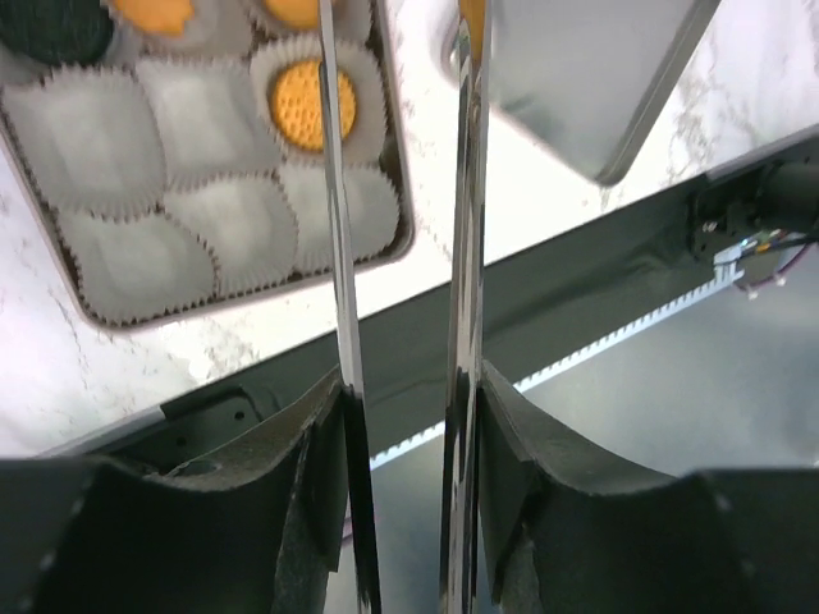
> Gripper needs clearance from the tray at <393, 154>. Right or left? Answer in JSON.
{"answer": "right"}
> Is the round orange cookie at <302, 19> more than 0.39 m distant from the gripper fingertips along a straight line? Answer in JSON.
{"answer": false}
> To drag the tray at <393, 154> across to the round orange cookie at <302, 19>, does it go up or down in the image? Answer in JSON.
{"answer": "up"}
